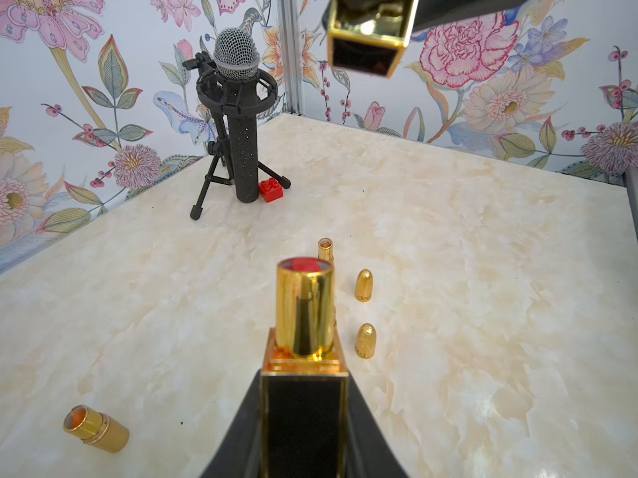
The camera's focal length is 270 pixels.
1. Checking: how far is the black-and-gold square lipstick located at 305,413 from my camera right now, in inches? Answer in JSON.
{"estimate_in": 2.9}
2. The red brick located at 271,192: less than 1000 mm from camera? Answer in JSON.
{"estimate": true}
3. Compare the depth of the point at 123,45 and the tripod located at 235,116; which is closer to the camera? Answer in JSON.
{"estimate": "tripod located at 235,116"}
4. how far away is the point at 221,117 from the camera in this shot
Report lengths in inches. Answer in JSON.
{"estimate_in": 15.9}
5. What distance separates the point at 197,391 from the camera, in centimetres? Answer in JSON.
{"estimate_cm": 25.5}
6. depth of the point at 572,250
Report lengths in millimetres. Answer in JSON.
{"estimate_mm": 368}
